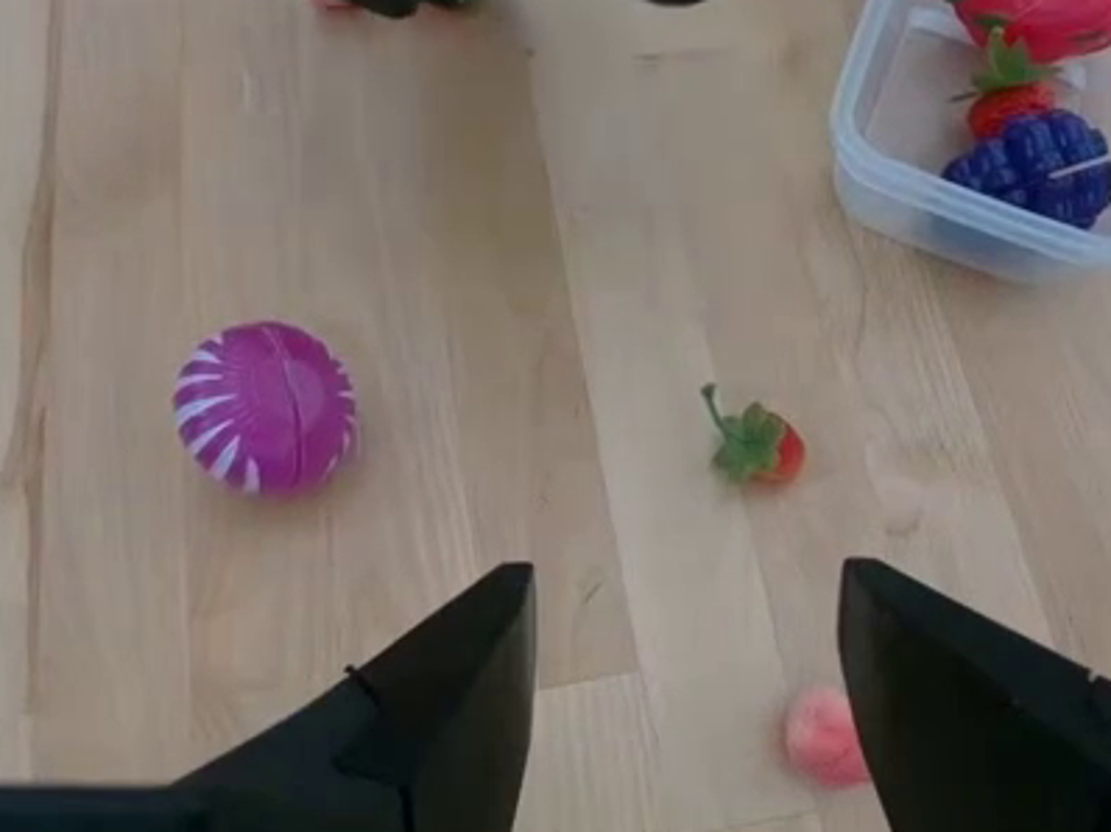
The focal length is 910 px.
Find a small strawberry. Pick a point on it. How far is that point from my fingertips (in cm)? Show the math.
Where the fingertips would meet: pixel (688, 599), depth ≈ 10.9 cm
Small strawberry: pixel (757, 456), depth ≈ 30.6 cm
Forward = object depth − fingertip depth = 30.6 − 10.9 = 19.7 cm
Right of the fingertips ≈ 4.3 cm
Down from the fingertips ≈ -1.5 cm
Total distance = √(forward² + right² + down²) = √(19.7² + 4.3² + (-1.5)²) = 20.2 cm
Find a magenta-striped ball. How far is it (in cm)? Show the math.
Location: (263, 392)
Opposite edges: (174, 407), (355, 407)
Size in pixels = 355 − 174 = 181 px
True size ≈ 5.3 cm
Distance = focal length × true size / size in pixels = 910 × 5.3 / 181 = 26.6 cm
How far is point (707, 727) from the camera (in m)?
0.29
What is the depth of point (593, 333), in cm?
33.2
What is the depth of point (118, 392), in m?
0.31
